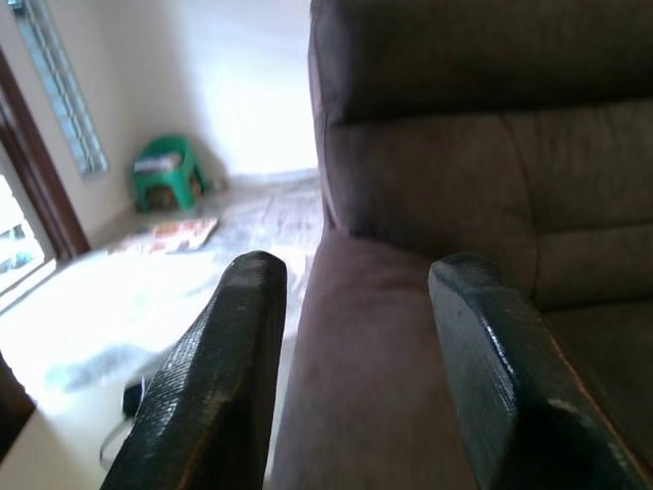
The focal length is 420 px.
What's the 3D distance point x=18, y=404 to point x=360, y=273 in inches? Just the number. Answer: 26.3
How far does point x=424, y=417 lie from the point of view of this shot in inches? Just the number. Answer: 13.1
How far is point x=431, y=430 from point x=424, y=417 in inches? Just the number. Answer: 0.5
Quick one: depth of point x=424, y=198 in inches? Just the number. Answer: 24.5
